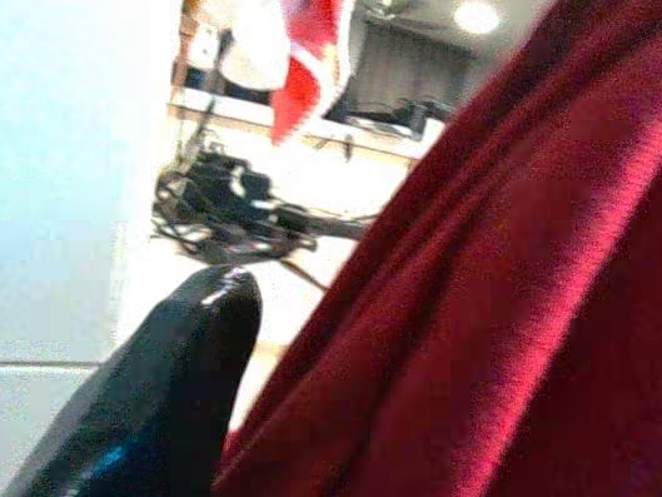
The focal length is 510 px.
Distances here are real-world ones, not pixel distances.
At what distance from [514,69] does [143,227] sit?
234 mm

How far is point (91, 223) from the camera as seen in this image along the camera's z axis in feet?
0.858

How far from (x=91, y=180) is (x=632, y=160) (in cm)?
25.0

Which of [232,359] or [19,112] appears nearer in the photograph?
[232,359]

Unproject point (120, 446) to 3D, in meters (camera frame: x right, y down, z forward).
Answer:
(-0.024, 0.023, 0.060)

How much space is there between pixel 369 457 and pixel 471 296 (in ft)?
0.079

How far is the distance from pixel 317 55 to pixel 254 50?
0.056 m

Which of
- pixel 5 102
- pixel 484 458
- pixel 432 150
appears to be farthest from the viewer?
pixel 5 102

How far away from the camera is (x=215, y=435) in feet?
0.255

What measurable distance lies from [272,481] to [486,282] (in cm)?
4.0

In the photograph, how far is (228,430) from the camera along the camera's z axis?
0.274 feet

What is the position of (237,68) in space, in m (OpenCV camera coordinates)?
(-0.067, -0.129, 0.365)

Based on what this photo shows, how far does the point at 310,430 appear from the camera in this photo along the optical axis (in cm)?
7.0

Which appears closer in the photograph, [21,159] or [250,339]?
[250,339]

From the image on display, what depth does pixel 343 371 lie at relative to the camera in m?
0.070

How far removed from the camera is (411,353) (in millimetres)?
67

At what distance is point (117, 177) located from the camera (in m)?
0.260

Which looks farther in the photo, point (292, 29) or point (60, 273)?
point (292, 29)

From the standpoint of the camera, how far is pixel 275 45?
34.4cm

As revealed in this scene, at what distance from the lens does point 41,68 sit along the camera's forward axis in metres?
0.233

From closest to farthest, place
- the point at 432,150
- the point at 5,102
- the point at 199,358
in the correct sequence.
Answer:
the point at 199,358 → the point at 432,150 → the point at 5,102

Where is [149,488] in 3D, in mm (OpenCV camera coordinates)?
(-22, 29, 63)

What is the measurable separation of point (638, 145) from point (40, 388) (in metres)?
0.302
